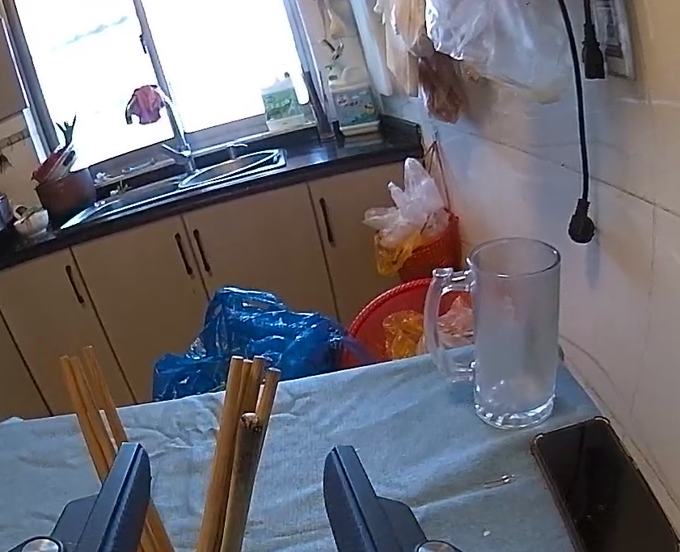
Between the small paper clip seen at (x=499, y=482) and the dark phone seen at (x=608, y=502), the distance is four inches.
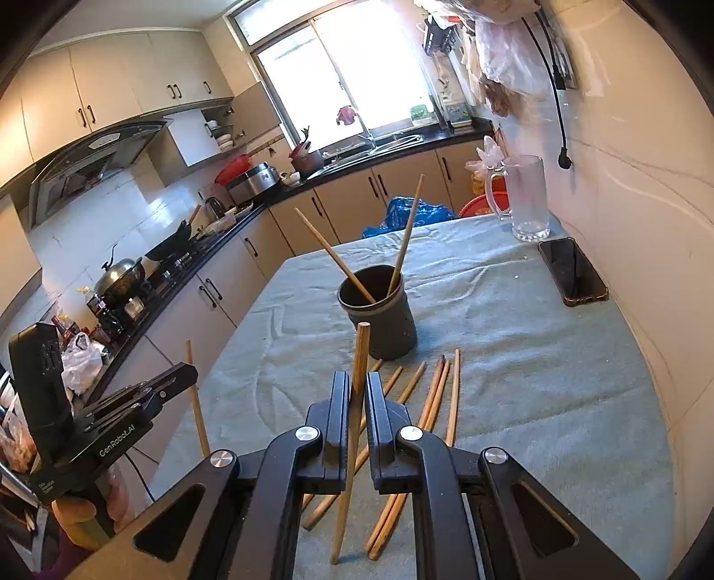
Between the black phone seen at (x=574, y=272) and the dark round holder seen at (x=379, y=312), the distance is twelve inches.
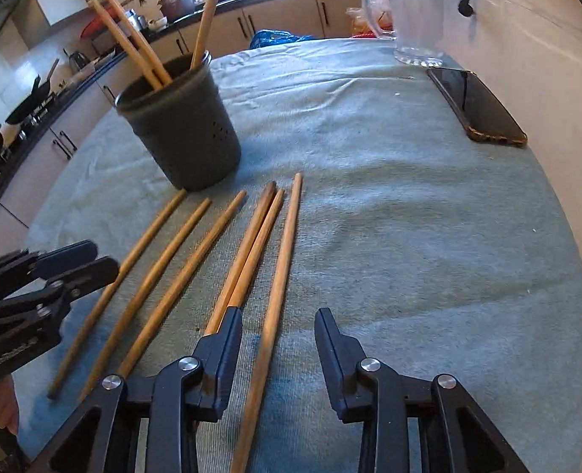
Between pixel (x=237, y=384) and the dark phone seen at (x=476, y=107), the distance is thirteen inches.
